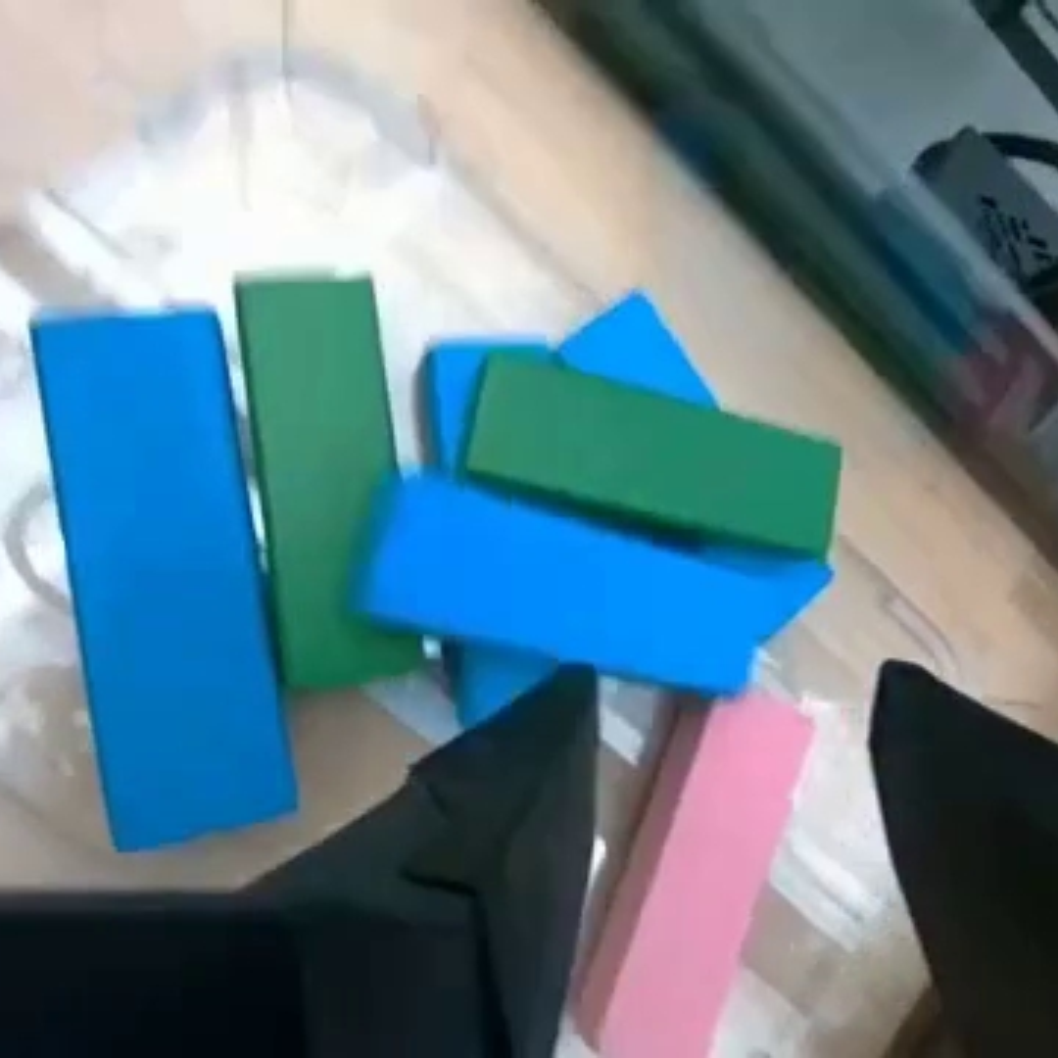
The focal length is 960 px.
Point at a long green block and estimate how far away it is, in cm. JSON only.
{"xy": [662, 465], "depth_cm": 17.9}
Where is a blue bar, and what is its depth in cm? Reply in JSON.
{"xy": [133, 368], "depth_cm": 16.0}
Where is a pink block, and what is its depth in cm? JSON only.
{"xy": [662, 968], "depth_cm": 18.7}
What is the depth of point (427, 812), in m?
0.07
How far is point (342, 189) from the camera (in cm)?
19.3
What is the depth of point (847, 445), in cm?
23.2
